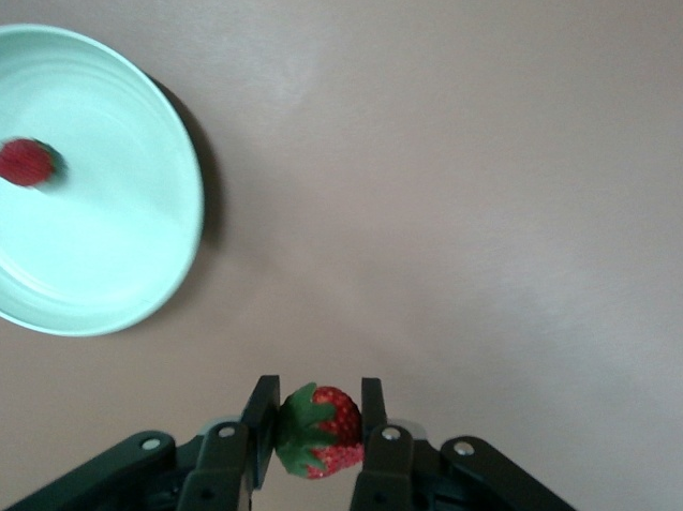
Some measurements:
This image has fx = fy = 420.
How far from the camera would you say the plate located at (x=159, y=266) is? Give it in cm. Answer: roughly 29.1 cm
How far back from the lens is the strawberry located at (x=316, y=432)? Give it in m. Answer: roughly 0.133 m
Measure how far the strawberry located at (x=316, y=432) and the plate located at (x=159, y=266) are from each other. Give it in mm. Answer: roughly 204 mm
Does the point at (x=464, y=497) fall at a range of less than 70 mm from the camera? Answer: nope
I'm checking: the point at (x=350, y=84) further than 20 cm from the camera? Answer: yep
